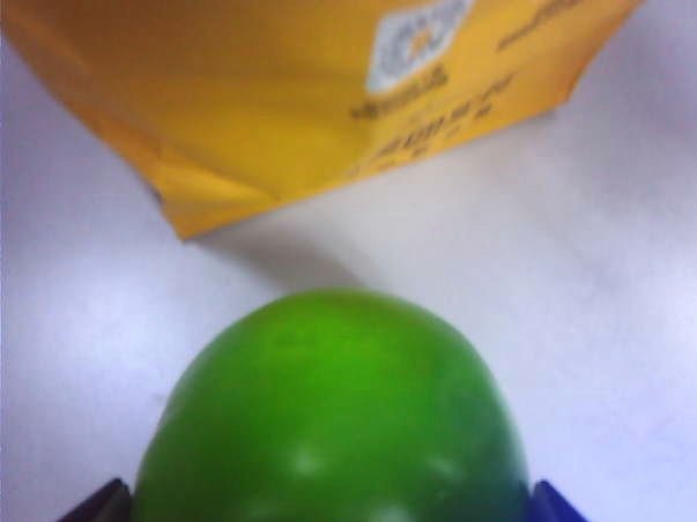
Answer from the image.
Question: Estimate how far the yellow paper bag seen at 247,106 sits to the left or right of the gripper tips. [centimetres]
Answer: 1.3 centimetres left.

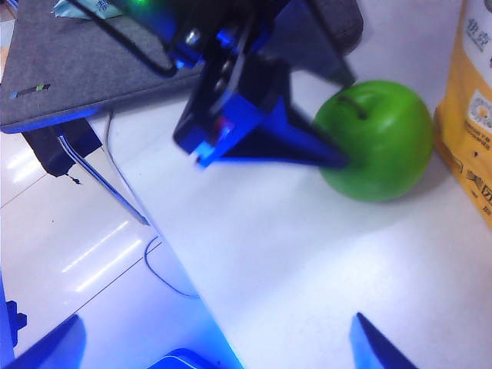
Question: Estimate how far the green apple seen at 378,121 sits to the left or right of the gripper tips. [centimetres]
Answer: 8.2 centimetres right.

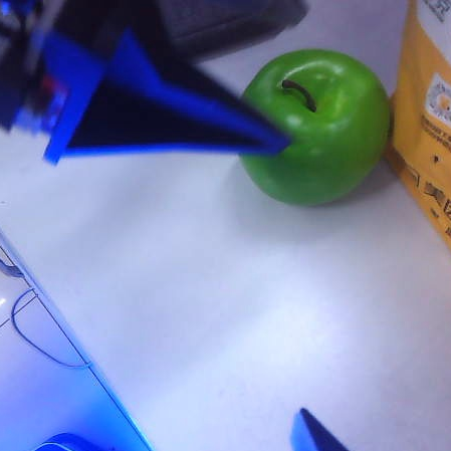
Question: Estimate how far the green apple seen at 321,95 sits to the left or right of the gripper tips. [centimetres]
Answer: 8.6 centimetres right.

